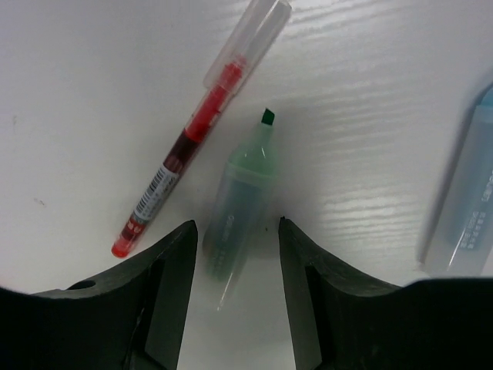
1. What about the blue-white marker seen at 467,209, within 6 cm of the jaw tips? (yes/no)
No.
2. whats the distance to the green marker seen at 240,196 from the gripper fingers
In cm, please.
1.7 cm.
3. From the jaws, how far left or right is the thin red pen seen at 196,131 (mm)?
Left 17 mm.
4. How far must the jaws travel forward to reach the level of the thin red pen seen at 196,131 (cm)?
2.4 cm.
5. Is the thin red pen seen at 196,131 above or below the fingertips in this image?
Above.
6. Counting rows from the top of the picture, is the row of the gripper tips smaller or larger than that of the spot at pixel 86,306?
Smaller.
